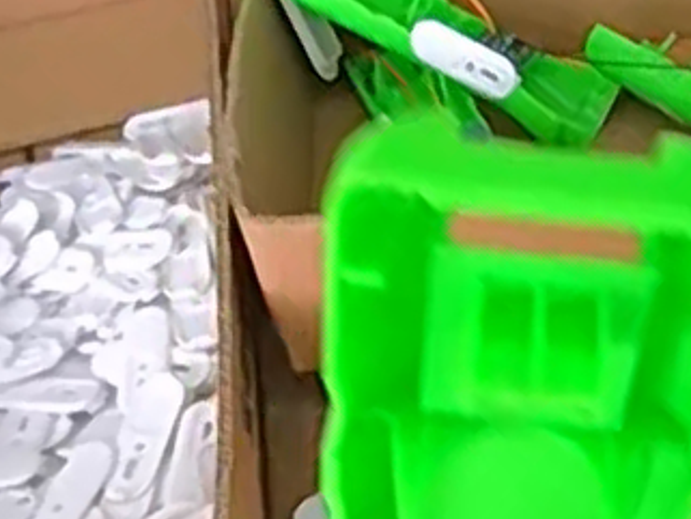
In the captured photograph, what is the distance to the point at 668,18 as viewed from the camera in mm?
592

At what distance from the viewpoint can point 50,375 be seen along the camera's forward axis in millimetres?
509

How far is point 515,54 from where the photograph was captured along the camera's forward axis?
548mm

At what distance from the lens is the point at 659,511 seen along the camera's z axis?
13.0 cm

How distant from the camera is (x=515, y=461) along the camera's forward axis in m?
0.14
